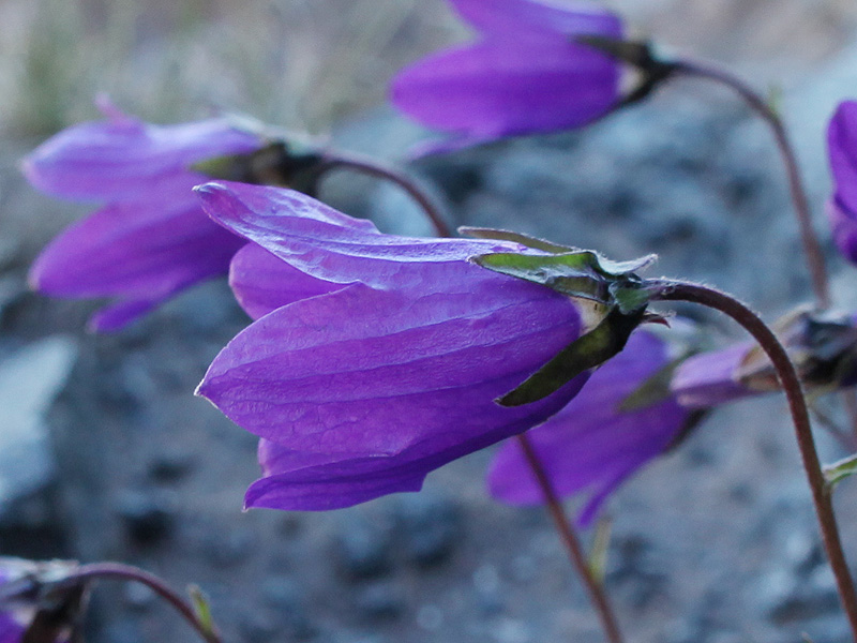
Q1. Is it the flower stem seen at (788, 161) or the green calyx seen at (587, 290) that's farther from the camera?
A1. The flower stem.

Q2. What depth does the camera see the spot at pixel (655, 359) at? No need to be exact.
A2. 14cm.

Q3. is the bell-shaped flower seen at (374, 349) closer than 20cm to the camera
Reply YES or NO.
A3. YES.

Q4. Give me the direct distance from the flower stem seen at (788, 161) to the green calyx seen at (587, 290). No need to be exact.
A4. 5cm.

